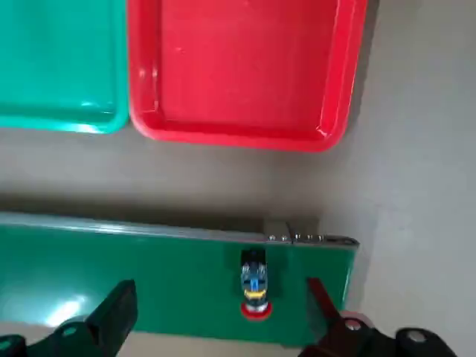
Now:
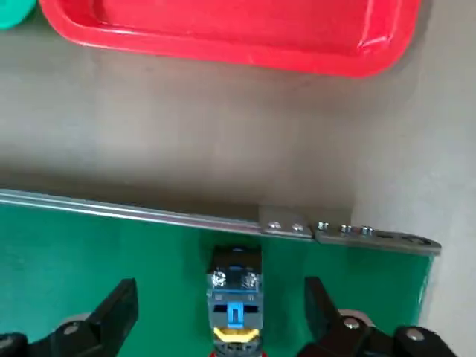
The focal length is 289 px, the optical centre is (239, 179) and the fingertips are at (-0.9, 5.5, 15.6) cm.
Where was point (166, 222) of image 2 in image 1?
[212, 239]
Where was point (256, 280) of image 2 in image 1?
[263, 267]
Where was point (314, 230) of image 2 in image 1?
[293, 239]
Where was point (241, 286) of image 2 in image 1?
[257, 272]
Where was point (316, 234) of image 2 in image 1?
[293, 241]
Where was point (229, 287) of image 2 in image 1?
[251, 272]
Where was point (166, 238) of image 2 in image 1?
[214, 247]
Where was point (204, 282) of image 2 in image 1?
[238, 270]
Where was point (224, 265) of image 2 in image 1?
[247, 261]
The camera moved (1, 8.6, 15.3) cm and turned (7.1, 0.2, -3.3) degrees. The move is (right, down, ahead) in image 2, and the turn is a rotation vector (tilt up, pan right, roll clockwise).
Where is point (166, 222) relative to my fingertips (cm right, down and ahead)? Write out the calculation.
Same point in image 1: (212, 239)
Lens distortion: small
Without the rotation = (212, 239) rotated by (-7.1, -0.2, 3.3) degrees = (205, 276)
Disparity in y = 276 - 222 = 54 px
Pixels from centre = 276 - 179 = 97 px
Depth = (focal length × move down - pixels from centre × move ahead) / disparity = (289 × 8.6 - 97 × 15.3) / 54 = (2485.4 - 1484.1) / 54 = 1001.3 / 54 = 18.5 cm
Right of the camera = (x - centre x) × depth / focal length = (166 - 239) × 18.5 / 289 = -4.7 cm
Down from the camera = (y - centre y) × depth / focal length = (222 - 179) × 18.5 / 289 = 2.8 cm
Offset = (right, down, depth) - fingertips = (-4.7, 2.8, 18.5) - (-0.9, 5.5, 15.6) = (-3.8, -2.7, 2.9) cm
Between the fingers? no
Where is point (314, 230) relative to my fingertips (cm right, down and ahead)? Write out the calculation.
Same point in image 1: (293, 239)
Lens distortion: small
Without the rotation = (293, 239) rotated by (-7.1, -0.2, 3.3) degrees = (289, 281)
Disparity in y = 281 - 230 = 51 px
Pixels from centre = 281 - 179 = 102 px
Depth = (focal length × move down - pixels from centre × move ahead) / disparity = (289 × 8.6 - 102 × 15.3) / 51 = (2485.4 - 1560.6) / 51 = 924.8 / 51 = 18.1 cm
Right of the camera = (x - centre x) × depth / focal length = (314 - 239) × 18.1 / 289 = 4.7 cm
Down from the camera = (y - centre y) × depth / focal length = (230 - 179) × 18.1 / 289 = 3.2 cm
Offset = (right, down, depth) - fingertips = (4.7, 3.2, 18.1) - (-0.9, 5.5, 15.6) = (5.6, -2.3, 2.5) cm
Between the fingers? no
